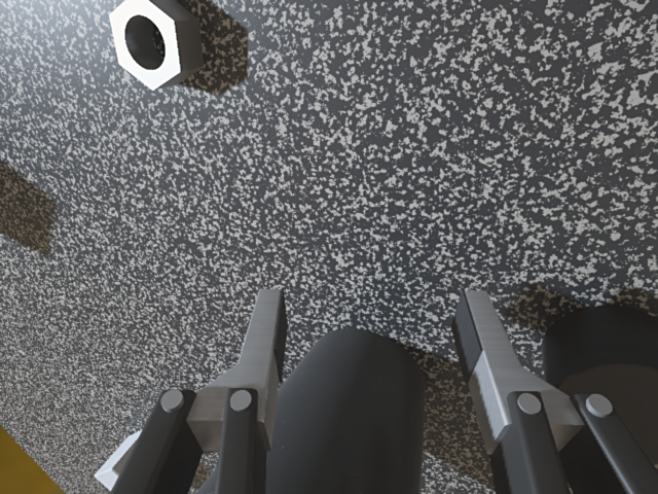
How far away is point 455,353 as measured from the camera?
0.552ft

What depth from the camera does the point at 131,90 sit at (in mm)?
162

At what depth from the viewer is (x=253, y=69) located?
14.0 cm

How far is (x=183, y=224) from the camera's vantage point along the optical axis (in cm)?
18.8

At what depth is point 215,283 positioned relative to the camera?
20.0cm

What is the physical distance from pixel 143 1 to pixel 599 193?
15.3cm

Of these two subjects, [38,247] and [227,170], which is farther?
[38,247]

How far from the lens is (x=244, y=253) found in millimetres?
184

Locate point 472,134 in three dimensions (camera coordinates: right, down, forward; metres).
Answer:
(0.044, -0.035, 0.125)

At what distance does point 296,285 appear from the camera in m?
0.182

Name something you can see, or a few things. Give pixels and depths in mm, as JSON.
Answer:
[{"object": "cylinder", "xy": [609, 363], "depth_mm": 115}, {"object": "cup", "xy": [348, 420], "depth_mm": 134}, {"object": "nut", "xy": [143, 45], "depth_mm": 144}]

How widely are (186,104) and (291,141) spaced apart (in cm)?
4.5

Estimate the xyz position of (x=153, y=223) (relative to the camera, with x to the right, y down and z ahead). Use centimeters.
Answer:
(-8.5, -1.1, 19.5)

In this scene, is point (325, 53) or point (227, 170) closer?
point (325, 53)

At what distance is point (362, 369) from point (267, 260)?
0.063m

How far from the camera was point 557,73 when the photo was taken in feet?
0.360

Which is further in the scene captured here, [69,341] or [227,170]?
[69,341]

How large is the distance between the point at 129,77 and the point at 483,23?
13.1 centimetres
